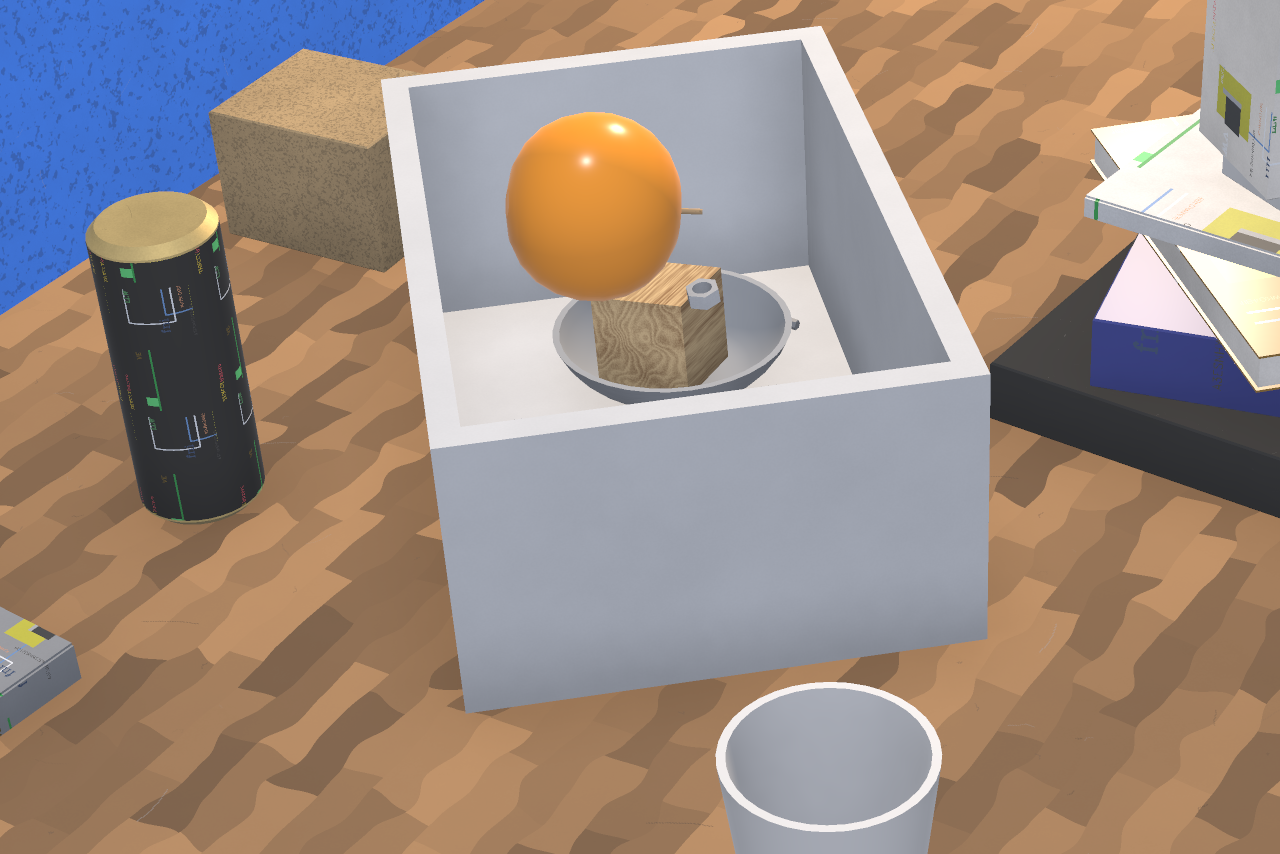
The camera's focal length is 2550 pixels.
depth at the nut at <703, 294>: 42.2 in
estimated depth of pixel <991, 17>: 56.2 in
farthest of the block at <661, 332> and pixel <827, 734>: The block at <661, 332>
